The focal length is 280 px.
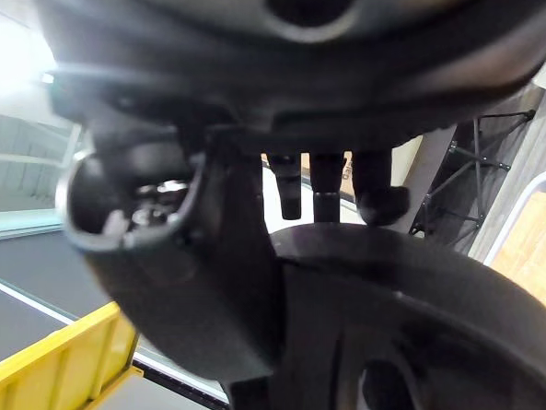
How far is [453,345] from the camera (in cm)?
7.2

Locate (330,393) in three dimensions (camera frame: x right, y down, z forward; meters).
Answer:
(0.016, 0.054, 0.078)

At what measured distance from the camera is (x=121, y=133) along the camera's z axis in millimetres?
55

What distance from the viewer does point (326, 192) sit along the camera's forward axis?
0.16 m

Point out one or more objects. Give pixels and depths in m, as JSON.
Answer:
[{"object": "housing", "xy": [412, 299], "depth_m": 0.076}]

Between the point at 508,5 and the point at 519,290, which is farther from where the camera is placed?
the point at 519,290

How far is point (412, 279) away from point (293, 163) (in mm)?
71

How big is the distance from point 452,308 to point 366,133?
5.5cm

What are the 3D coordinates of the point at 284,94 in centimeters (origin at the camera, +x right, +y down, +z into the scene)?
(0.2, -1.9, 5.0)

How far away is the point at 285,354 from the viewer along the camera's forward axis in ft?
0.25

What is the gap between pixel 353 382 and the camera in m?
0.08

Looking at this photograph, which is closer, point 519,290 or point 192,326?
point 192,326

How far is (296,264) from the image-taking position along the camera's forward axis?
76 millimetres

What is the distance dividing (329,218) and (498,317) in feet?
0.31

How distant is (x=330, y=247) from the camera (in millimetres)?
86

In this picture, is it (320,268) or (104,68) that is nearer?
(104,68)

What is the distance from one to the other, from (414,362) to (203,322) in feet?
0.20

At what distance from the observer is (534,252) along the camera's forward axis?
1.354 ft
